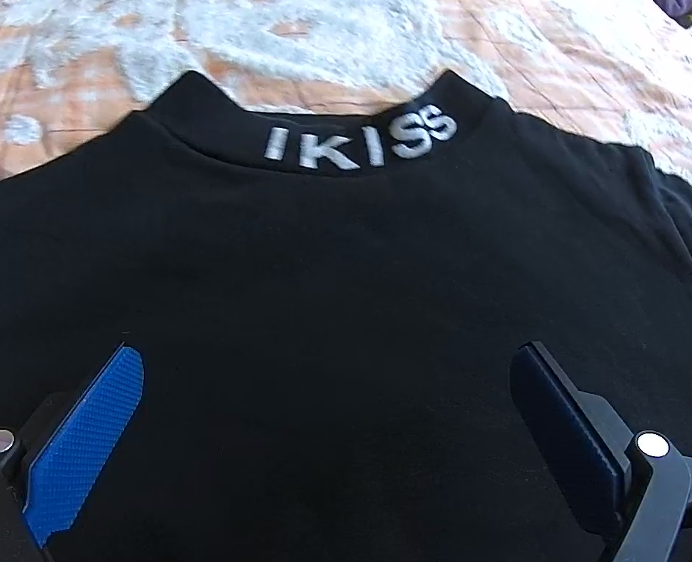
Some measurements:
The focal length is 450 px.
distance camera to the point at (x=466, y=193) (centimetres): 18.1
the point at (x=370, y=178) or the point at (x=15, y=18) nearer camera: point at (x=370, y=178)
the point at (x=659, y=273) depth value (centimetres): 18.0
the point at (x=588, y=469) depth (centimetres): 7.3
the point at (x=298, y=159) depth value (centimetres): 17.3
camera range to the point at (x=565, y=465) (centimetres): 8.2
